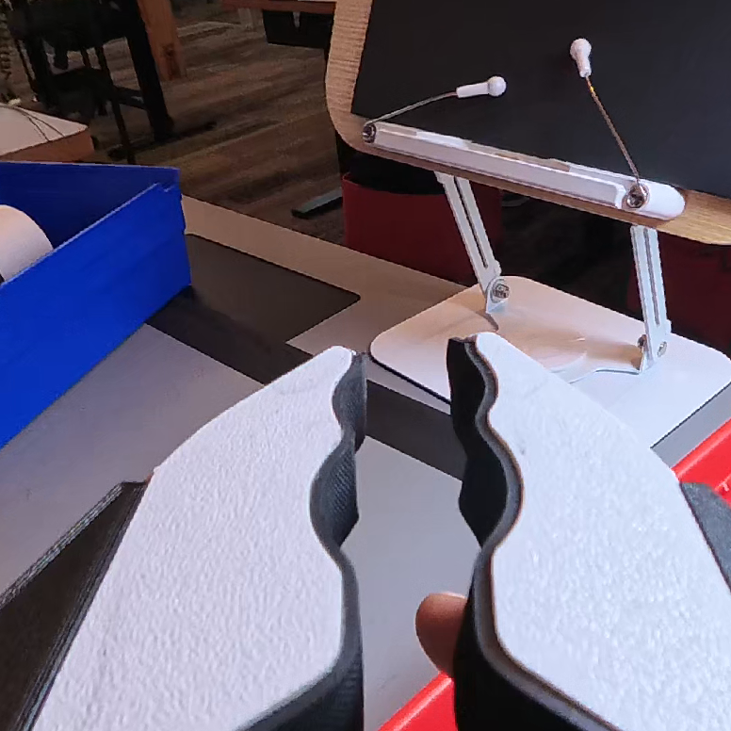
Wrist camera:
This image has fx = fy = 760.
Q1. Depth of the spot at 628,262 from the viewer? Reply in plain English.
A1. The depth is 218.6 centimetres.

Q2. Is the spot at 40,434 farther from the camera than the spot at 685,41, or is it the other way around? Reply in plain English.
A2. My answer is the spot at 40,434.

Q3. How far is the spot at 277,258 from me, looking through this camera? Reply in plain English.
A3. Approximately 73.7 centimetres.

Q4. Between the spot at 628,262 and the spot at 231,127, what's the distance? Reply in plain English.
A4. Approximately 235.0 centimetres.

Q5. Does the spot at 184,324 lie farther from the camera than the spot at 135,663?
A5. yes

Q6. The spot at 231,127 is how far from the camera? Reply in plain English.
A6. Looks like 384.9 centimetres.

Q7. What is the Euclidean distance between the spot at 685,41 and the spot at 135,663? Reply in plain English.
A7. Close to 37.5 centimetres.

